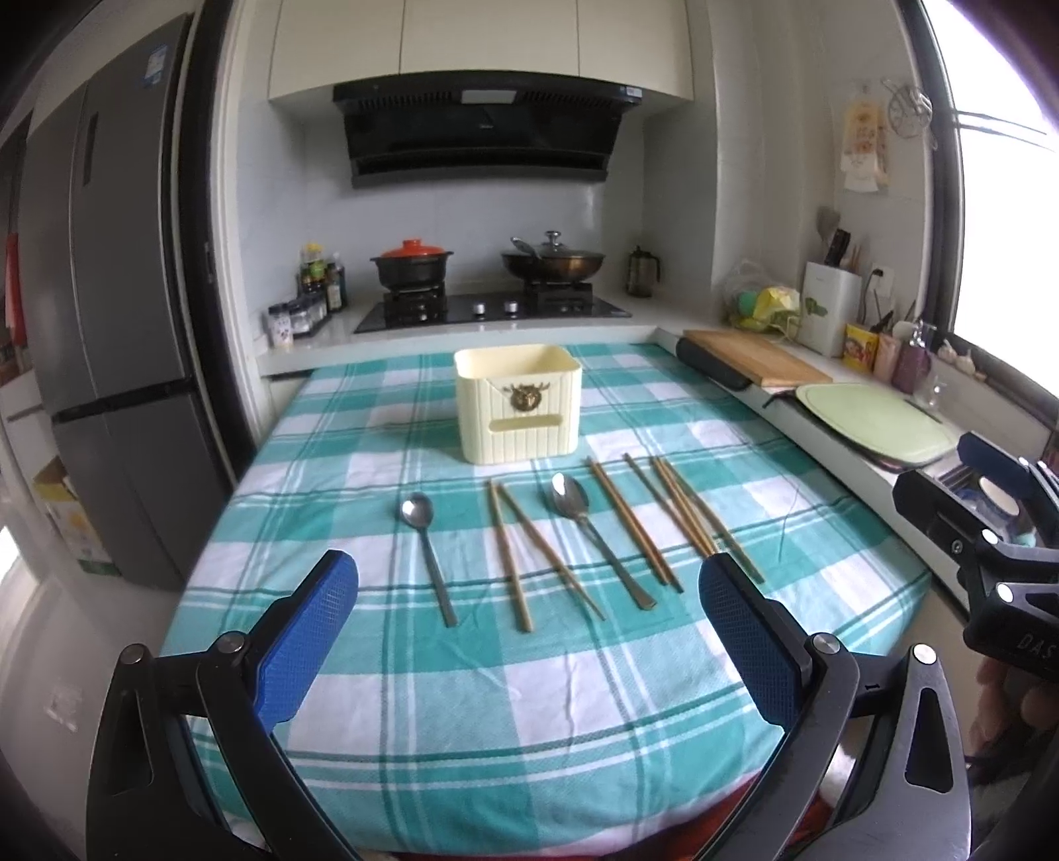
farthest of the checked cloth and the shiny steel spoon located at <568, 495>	shiny steel spoon
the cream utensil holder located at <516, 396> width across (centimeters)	16.0
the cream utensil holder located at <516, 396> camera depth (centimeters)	50.9
